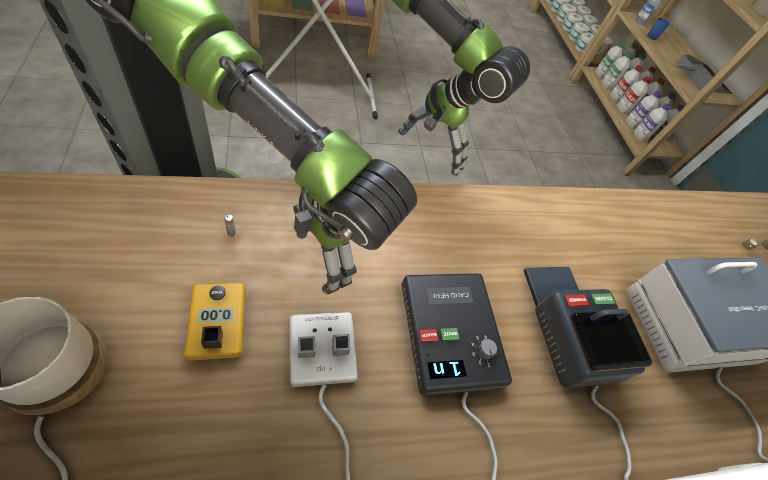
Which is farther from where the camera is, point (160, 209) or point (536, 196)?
point (536, 196)

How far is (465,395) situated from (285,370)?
28.1 centimetres

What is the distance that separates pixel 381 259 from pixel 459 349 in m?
0.22

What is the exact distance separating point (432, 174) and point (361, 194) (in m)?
1.82

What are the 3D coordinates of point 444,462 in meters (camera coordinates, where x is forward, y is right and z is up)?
(0.604, 0.088, -0.323)

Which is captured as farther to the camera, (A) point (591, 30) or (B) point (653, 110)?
(A) point (591, 30)

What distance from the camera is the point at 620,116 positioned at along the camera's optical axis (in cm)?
257.4

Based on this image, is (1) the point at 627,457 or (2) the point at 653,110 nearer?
(1) the point at 627,457

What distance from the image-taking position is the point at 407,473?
1.926ft

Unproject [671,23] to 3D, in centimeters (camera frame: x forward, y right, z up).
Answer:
(255.5, 176.8, 133.2)

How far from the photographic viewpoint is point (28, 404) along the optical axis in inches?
19.81

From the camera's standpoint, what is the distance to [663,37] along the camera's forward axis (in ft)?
7.95

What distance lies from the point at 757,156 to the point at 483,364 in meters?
2.33

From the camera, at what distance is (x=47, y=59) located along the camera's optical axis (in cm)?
211.4

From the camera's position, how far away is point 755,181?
6.902 ft

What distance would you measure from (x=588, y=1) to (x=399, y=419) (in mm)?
3764

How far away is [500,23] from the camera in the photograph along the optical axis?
3223 millimetres

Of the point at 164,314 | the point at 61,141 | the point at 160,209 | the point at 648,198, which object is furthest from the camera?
the point at 61,141

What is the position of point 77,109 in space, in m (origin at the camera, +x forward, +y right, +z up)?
(1.975, -1.457, 0.620)

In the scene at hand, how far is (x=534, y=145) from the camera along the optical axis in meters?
2.48

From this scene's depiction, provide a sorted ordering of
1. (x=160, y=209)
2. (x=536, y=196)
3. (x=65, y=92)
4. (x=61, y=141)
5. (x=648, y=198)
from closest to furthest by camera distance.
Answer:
(x=160, y=209) < (x=536, y=196) < (x=648, y=198) < (x=61, y=141) < (x=65, y=92)

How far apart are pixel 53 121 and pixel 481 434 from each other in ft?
7.42

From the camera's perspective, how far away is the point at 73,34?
2.725 feet
